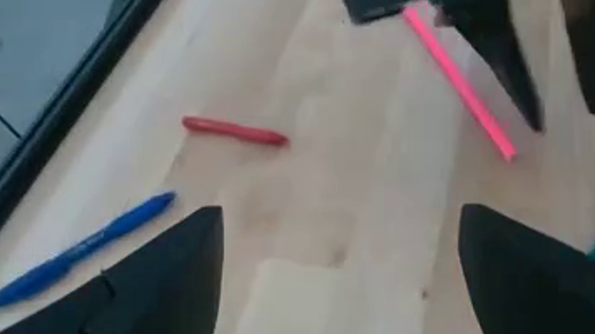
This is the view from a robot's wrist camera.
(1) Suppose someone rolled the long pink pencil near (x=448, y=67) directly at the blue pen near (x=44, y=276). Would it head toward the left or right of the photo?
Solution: Left.
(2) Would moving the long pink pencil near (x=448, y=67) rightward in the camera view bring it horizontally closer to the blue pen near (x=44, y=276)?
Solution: No.
